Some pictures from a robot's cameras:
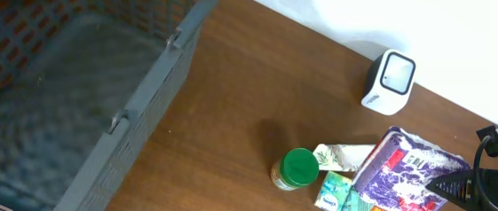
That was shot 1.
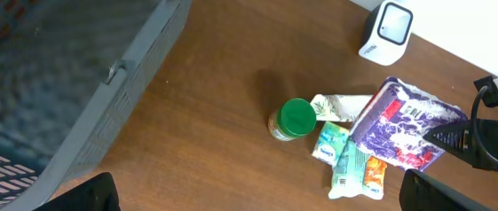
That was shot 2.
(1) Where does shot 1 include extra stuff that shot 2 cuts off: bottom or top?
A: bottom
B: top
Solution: B: top
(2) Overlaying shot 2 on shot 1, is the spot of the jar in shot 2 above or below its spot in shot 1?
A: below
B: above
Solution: B: above
